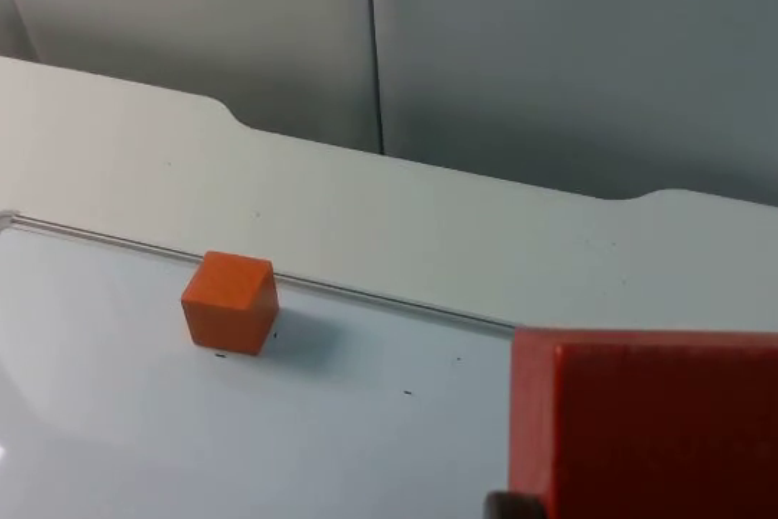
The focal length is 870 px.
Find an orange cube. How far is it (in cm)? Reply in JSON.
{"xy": [230, 304], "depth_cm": 59.2}
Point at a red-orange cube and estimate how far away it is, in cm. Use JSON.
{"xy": [682, 476], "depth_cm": 10.3}
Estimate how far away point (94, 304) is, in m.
0.67
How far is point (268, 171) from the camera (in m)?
0.77
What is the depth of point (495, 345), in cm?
62.9
